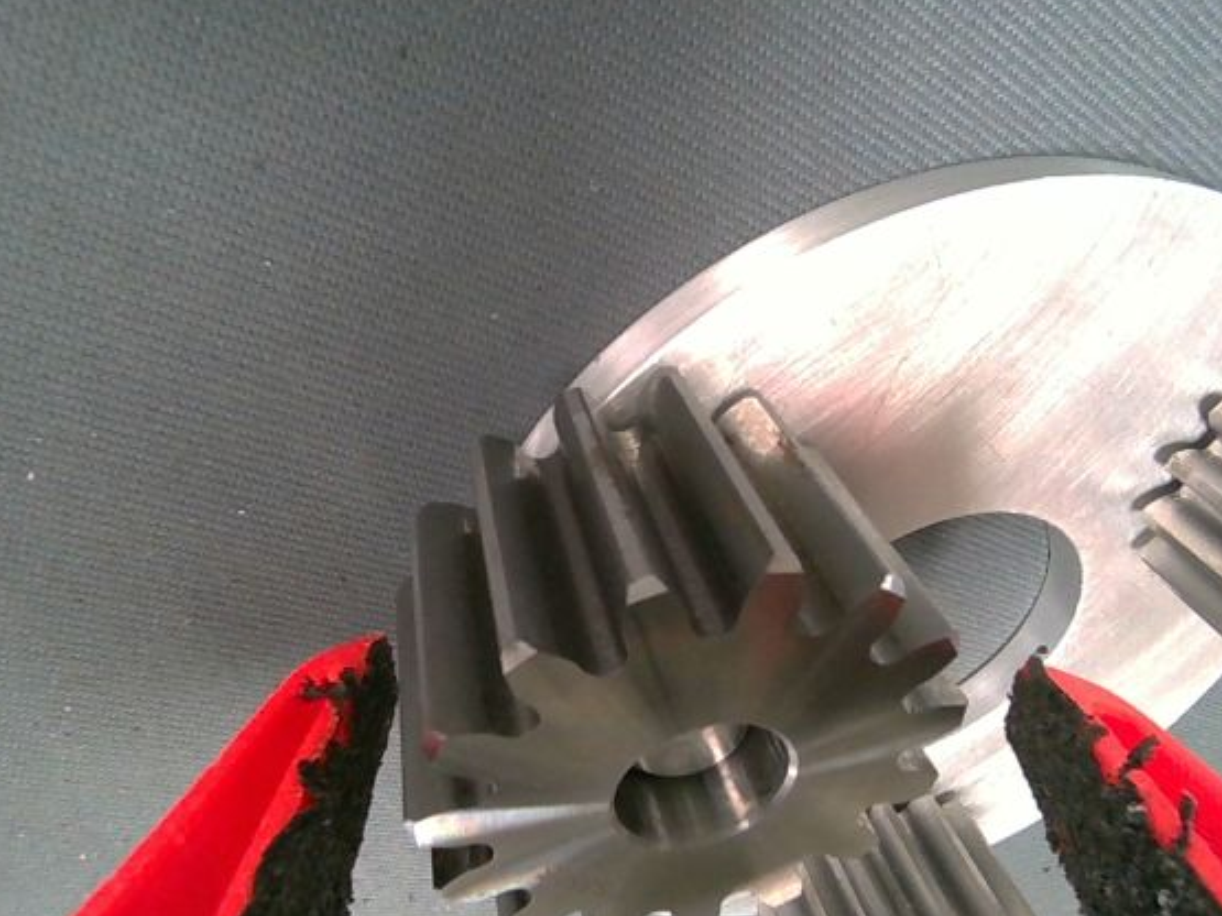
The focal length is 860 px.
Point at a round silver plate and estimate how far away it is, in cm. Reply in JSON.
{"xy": [991, 335], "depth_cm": 9.2}
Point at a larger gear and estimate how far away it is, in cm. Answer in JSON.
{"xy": [674, 659], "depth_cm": 6.3}
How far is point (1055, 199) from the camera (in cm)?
8.5
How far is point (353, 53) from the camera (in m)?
0.069
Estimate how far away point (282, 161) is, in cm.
7.3
